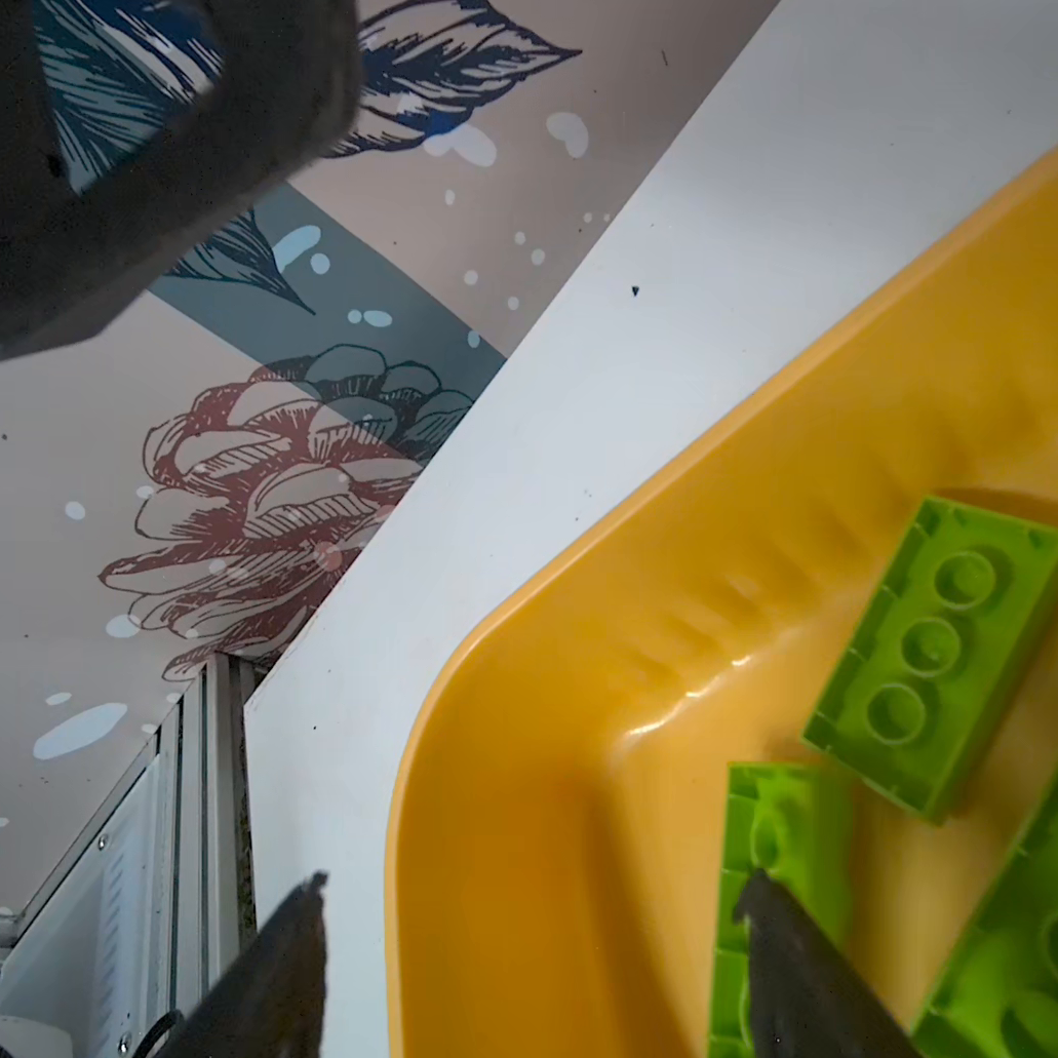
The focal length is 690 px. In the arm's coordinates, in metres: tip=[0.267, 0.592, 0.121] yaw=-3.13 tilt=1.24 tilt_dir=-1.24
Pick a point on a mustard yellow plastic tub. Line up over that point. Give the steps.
Mustard yellow plastic tub: pixel (686, 651)
Where the gripper would land: (833, 970)
Error right in the image ≈ -0.016 m
Error up in the image ≈ 0.073 m
Image right, in the arm's axes = (cos(yaw), sin(yaw)) = (cos(-3.13), sin(-3.13)) = (-1.000, -0.012)
Image up, in the arm's axes = (-sin(yaw), cos(yaw)) = (0.012, -1.000)
Move = error right × image right + error up × image up = -0.016 × (-1.000, -0.012) + 0.073 × (0.012, -1.000) = (0.017, -0.073) m
New position = tip + move = (0.267, 0.592) + (0.017, -0.073) = (0.284, 0.519) m
Length of the move = √(0.017² + (-0.073)²) = 0.075 m
Lined up to begin with (within 0.02 m)? 0.075 ≥ 0.02, so no
